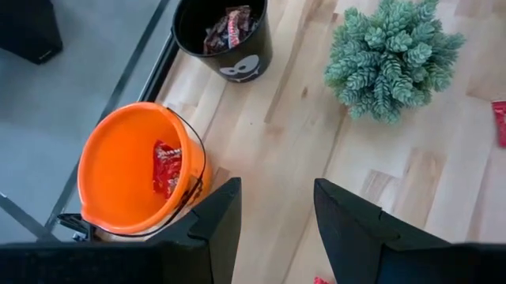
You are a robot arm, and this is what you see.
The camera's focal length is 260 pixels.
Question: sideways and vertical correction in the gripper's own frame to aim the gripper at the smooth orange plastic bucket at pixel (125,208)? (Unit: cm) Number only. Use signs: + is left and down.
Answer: (19.2, 15.0)

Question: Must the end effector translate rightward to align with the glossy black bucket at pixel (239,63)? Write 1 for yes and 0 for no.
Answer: 0

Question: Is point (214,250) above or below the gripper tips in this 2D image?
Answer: below

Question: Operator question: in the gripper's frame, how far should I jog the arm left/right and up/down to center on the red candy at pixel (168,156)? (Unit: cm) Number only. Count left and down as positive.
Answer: (14.9, 10.1)

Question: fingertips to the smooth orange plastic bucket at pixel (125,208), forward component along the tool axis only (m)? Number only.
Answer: 0.206

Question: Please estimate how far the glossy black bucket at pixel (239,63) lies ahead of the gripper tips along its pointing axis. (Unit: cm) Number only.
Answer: 30.5

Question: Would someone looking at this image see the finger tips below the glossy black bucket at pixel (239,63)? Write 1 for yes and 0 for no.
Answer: 1

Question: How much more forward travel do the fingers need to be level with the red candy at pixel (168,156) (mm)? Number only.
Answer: 276

